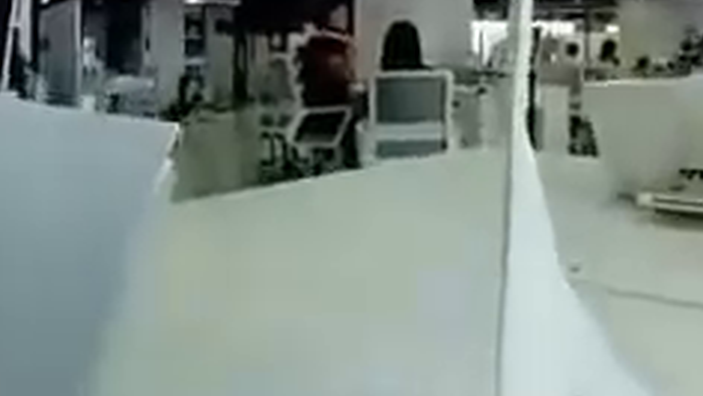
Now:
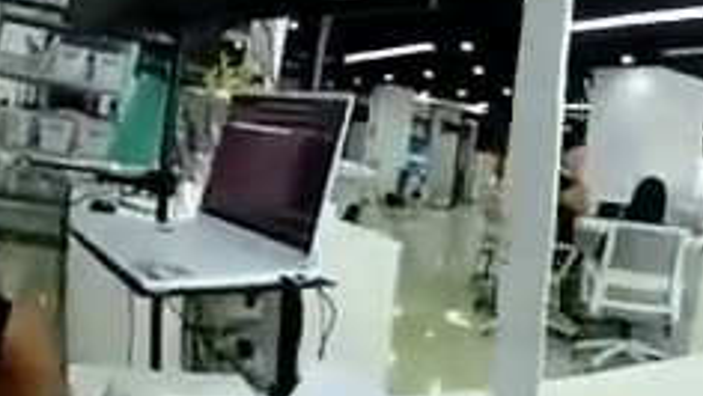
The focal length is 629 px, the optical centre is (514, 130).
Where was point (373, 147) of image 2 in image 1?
[150, 58]
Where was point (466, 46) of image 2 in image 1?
out of view
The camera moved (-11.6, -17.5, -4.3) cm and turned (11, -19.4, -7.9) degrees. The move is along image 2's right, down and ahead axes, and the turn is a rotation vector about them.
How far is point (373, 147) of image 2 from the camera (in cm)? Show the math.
In image 1: (150, 58)
Lens distortion: too large to triangulate
Estimated depth ≈ 529.6 cm
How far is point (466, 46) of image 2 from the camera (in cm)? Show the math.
In image 1: out of view, so can't triangulate
Estimated depth ≈ 517.7 cm
